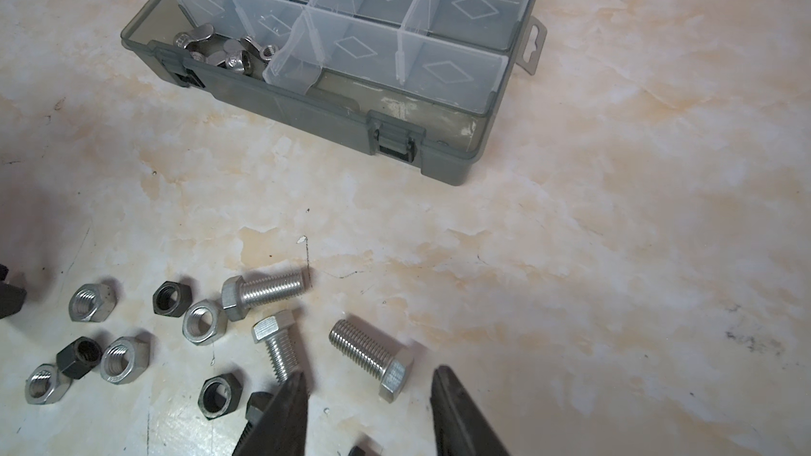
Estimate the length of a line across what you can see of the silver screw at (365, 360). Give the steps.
Physical size ≈ 4.6 cm
Edges: (333, 345), (405, 379)
Size in the image = √((405 − 333)² + (379 − 345)²) = 80 px
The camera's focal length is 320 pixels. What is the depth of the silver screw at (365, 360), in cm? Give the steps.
Depth = focal length × physical size / size in the image = 320 × 4.6 / 80 = 18.4 cm
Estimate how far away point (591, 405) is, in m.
0.178
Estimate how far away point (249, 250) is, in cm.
23.6
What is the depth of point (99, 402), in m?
0.210
